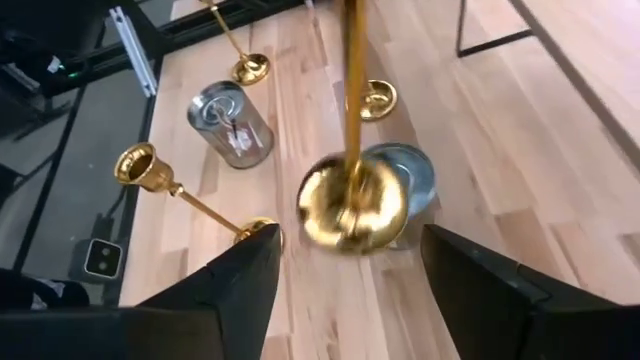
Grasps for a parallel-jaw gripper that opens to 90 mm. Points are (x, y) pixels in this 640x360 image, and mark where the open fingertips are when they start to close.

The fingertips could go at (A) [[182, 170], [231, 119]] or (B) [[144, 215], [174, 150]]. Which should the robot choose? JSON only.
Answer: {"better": "B", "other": "finger_hits_object"}

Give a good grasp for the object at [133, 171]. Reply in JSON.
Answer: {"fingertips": [[138, 211], [185, 153]]}

